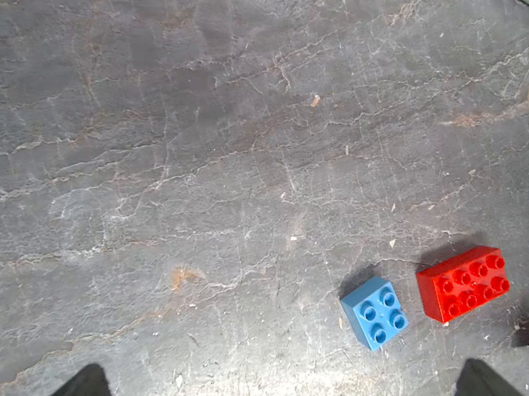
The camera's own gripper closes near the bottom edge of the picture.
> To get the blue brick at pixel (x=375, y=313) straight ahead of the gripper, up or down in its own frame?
down
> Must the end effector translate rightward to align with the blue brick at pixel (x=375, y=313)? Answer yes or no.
yes
